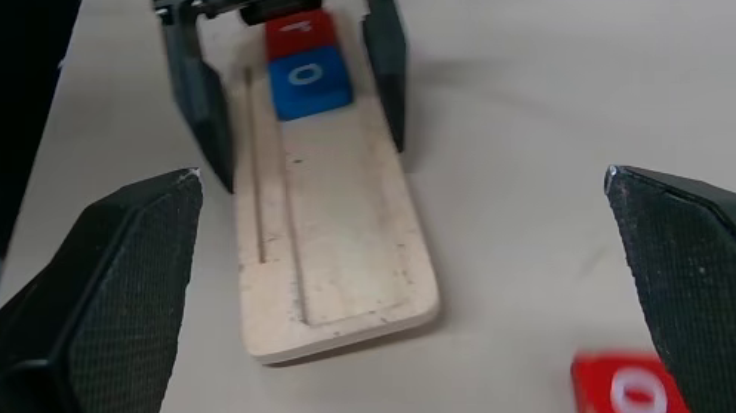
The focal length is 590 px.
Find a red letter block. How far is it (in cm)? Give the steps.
Pixel: (290, 37)
Opposite edges: (267, 41), (333, 24)
Size in pixels = sqrt((333 - 267)^2 + (41 - 24)^2) = 68 px
Actual size: about 3.0 cm
Distance = focal length * actual size / size in pixels = 590 * 3.0 / 68 = 26.0 cm
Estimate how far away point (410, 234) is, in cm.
19.9
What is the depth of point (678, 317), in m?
0.080
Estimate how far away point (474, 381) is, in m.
0.164
